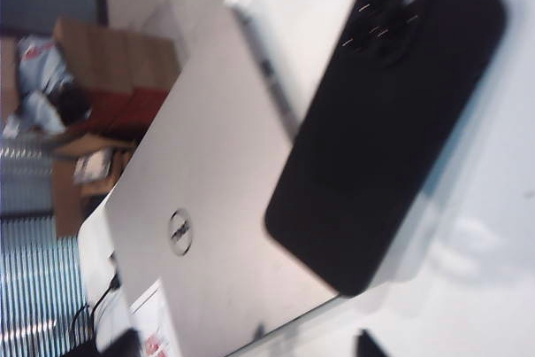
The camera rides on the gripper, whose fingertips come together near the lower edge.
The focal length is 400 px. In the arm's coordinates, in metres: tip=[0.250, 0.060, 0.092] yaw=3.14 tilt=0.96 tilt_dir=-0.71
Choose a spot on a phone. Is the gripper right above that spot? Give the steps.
Phone: at (390, 127)
Where the gripper would land: (490, 273)
Gap right in the picture: about -0.041 m
Gap up in the picture: about 0.070 m
Picture right, in the arm's axes = (cos(yaw), sin(yaw)) = (cos(3.14), sin(3.14)) = (-1.000, 0.002)
Picture up, in the arm's axes = (-sin(yaw), cos(yaw)) = (-0.002, -1.000)
Move = gap right * picture right + gap up * picture up = -0.041 * (-1.000, 0.002) + 0.070 * (-0.002, -1.000) = (0.041, -0.070) m
Target = tip + move = (0.250, 0.060) + (0.041, -0.070) = (0.291, -0.010) m
Distance to move = sqrt(0.041^2 + (-0.070)^2) = 0.081 m
Lined up (within 0.02 m)? 0.081 >= 0.02, so no
